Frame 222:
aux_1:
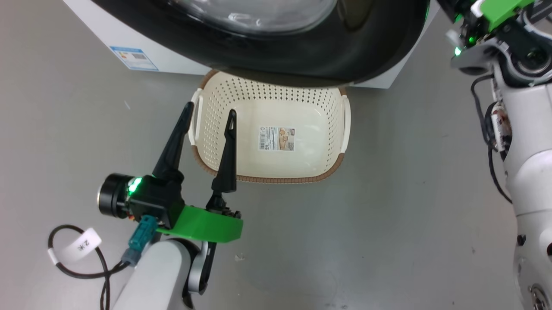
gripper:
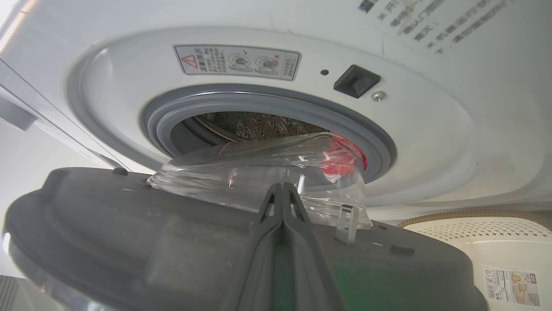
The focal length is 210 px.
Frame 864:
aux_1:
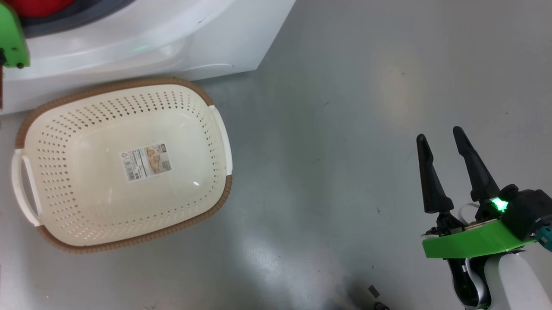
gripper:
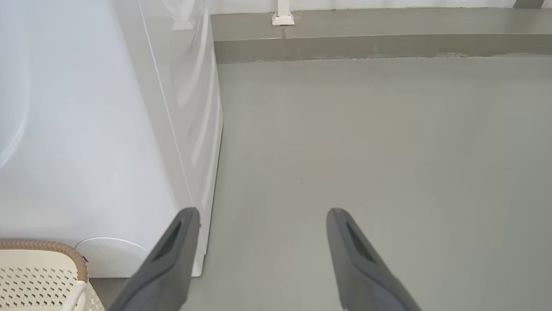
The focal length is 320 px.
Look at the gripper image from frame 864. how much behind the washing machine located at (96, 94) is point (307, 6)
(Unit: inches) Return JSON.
{"estimate_in": 39.2}

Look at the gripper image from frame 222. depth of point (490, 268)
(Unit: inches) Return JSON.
{"estimate_in": 14.8}

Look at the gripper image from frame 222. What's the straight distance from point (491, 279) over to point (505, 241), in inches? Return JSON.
{"estimate_in": 3.0}

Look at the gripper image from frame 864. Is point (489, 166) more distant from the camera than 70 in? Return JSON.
{"estimate": false}

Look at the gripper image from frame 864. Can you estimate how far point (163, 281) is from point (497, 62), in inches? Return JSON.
{"estimate_in": 51.1}

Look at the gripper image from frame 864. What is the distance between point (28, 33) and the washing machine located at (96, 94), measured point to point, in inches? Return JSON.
{"estimate_in": 2.4}

